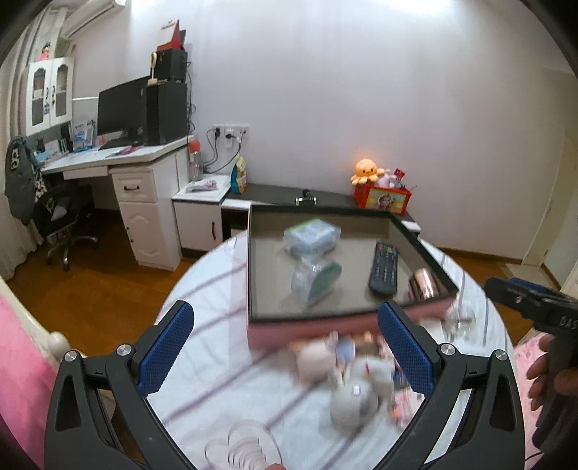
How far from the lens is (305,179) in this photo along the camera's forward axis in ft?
4.706

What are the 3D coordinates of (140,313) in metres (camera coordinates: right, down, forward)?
(-0.763, 0.405, 0.960)

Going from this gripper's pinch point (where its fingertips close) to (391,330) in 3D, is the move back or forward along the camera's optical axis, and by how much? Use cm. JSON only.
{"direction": "back", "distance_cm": 4.4}

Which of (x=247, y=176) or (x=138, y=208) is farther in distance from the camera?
(x=247, y=176)

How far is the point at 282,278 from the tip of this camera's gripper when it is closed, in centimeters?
18.0

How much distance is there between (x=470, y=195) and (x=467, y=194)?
0.120ft

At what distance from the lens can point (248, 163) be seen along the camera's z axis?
139.8 cm

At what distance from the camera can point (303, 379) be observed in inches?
7.50

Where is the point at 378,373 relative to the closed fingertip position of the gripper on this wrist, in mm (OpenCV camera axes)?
(85, 87, 30)

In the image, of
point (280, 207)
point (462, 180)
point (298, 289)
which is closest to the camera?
point (298, 289)

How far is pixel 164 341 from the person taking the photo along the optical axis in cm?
7.9

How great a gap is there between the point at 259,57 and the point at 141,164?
0.923 meters

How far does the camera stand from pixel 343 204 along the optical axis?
1.300 m

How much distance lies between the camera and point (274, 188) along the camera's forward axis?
141.1cm

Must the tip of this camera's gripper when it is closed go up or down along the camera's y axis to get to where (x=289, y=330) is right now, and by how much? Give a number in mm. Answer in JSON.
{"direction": "down", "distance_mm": 54}

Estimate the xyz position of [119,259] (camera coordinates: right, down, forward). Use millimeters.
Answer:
(-1159, 152, 1262)

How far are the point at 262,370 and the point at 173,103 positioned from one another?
4.394 feet

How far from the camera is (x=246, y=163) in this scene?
1.399 m

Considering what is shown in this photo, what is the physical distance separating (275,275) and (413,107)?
58.10 inches

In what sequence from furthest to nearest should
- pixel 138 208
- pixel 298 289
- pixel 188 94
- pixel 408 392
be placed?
pixel 188 94
pixel 138 208
pixel 298 289
pixel 408 392

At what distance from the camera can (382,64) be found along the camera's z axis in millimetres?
972

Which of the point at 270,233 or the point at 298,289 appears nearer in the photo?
the point at 298,289

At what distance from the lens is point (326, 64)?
1023 millimetres

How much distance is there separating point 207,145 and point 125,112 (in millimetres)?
673

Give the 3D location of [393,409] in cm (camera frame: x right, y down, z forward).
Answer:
(10.9, 17.0, 15.1)

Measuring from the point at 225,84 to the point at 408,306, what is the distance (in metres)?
1.456
